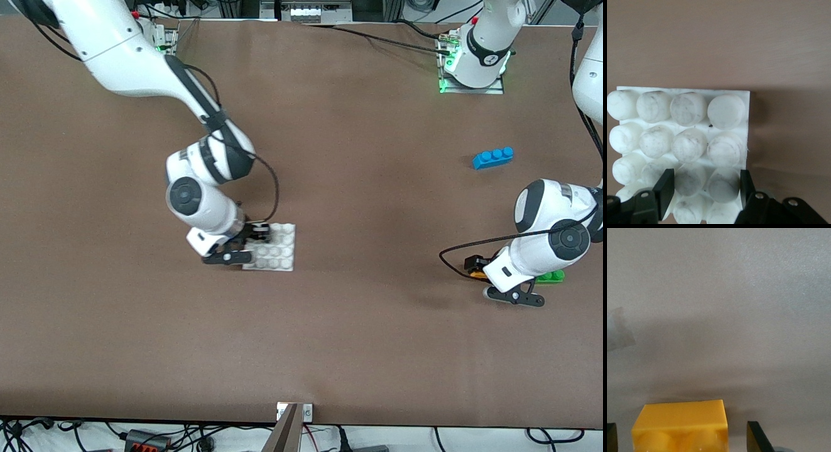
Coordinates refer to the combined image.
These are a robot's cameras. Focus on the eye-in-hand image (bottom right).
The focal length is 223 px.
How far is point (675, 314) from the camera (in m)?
0.17
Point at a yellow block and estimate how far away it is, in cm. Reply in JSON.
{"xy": [680, 439], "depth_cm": 14.3}
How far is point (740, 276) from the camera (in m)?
0.16
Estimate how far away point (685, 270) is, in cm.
16.0
